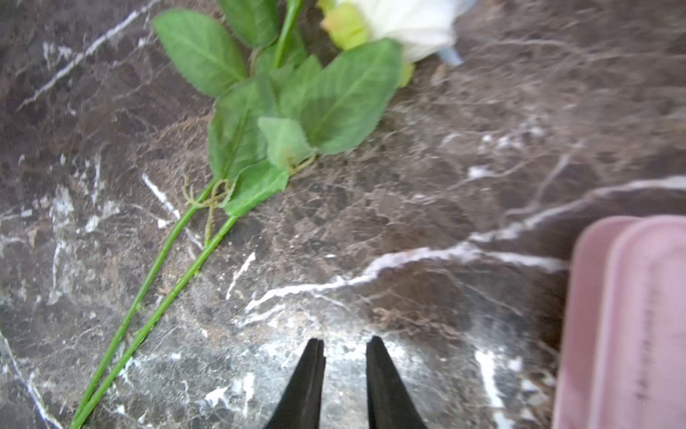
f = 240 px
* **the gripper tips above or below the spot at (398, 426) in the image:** above
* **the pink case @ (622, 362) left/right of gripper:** right
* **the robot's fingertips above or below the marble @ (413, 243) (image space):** below
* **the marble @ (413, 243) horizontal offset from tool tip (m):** right 0.04
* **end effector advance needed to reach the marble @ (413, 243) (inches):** 2
